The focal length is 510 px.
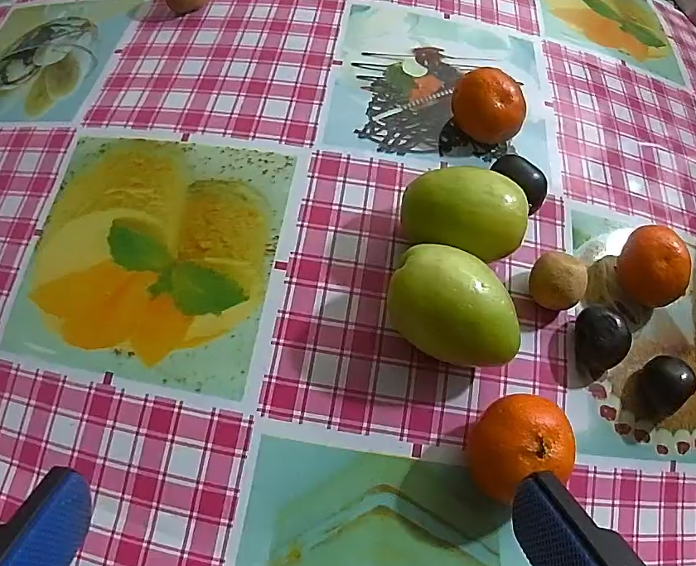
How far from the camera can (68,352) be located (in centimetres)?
18.7

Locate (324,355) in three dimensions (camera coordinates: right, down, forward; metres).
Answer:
(-0.009, 0.028, 0.195)

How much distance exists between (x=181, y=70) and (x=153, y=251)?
0.371 ft

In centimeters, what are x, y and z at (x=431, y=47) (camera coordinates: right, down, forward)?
(5.0, -13.6, 27.0)

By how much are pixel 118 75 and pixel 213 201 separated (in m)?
0.111

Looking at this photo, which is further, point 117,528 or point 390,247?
point 390,247

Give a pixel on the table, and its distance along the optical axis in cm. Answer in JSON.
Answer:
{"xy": [156, 136], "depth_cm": 23.2}

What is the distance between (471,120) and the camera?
22.7 centimetres

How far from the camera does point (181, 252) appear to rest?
0.685ft

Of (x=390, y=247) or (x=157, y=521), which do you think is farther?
(x=390, y=247)

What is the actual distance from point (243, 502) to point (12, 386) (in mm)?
111

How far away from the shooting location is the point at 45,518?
79mm

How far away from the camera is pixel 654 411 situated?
0.195 meters

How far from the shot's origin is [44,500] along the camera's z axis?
8.2 centimetres

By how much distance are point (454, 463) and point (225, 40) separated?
0.816 feet

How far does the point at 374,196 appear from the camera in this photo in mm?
227

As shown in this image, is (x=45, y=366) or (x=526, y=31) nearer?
(x=45, y=366)

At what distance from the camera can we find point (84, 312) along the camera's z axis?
0.638 ft
